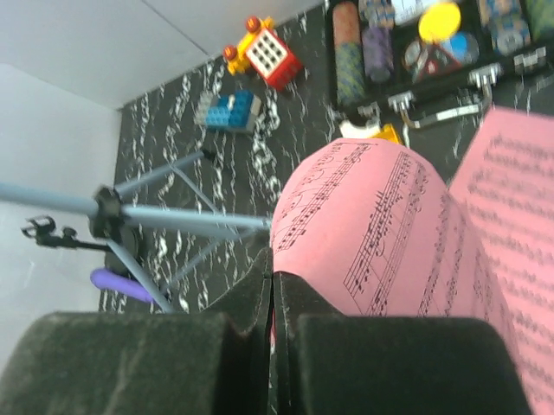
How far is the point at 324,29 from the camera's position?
1.901ft

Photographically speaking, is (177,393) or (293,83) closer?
(177,393)

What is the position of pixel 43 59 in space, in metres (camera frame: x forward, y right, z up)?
(0.770, -0.536, 0.349)

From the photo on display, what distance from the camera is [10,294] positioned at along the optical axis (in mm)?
734

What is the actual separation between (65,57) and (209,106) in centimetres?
39.3

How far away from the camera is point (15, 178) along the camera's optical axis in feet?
2.506

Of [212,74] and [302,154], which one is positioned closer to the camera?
[302,154]

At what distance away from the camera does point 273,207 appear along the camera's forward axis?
0.570m

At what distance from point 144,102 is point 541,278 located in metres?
0.893

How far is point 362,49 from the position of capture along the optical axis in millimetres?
486

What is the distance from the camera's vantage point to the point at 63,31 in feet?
2.248

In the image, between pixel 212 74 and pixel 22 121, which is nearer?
pixel 212 74

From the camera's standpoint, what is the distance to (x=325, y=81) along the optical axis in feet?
1.828

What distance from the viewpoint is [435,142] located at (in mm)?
435

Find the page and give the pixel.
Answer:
[363,207]

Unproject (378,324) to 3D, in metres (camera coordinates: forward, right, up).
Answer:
(0.033, 0.010, -0.011)

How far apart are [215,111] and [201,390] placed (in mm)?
659

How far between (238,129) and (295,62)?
0.507 feet
